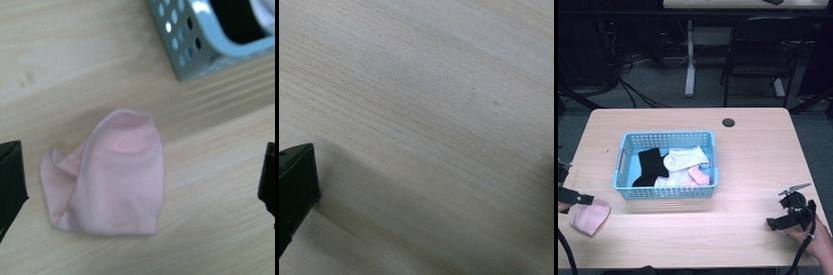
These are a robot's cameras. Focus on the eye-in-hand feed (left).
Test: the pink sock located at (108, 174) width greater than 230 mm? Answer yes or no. No
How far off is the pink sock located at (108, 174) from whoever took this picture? About 7.4 in
